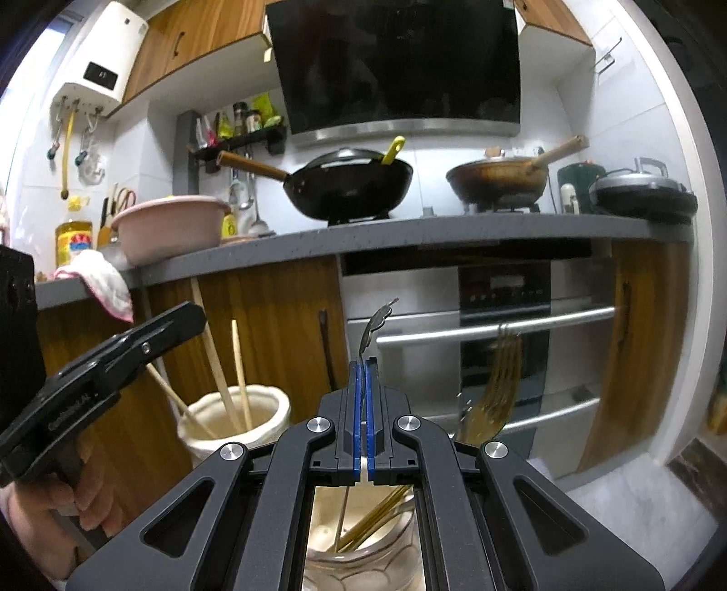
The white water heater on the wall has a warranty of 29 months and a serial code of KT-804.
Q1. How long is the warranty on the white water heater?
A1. The white water heater has a warranty of 29 months.

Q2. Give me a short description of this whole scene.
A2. This is a kitchen seen from a low viewpoint, with wood-fronted cabinets, a grey countertop and cookware on top. A black gripper with blue-edged tips is in front, near pale containers of utensils. A hand and part of another black gripper show at the left.

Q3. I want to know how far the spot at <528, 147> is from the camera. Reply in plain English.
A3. Looks like 88.9 cm.

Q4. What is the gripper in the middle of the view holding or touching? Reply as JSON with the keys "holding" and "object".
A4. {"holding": true, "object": "thin metal utensil"}

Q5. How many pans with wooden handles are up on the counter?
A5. Two pans

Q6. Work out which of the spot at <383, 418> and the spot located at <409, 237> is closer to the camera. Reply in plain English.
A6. The spot at <383, 418> is closest.

